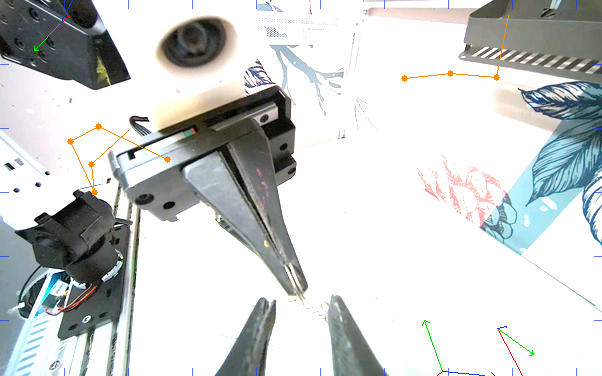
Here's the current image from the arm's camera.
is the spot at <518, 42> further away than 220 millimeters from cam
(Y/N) Y
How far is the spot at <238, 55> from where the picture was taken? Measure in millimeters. 68 millimeters
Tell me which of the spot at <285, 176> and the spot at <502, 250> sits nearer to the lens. the spot at <285, 176>
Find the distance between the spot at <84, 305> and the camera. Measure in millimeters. 332 millimeters
